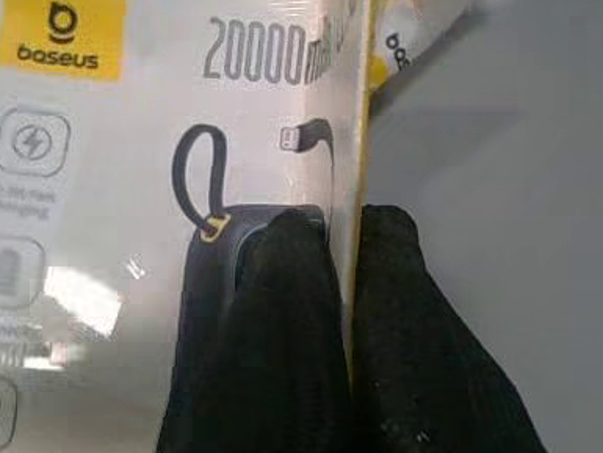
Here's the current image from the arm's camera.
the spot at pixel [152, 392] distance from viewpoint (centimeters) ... 11
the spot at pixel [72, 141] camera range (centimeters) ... 12
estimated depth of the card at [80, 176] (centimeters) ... 12
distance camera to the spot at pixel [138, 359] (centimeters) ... 11
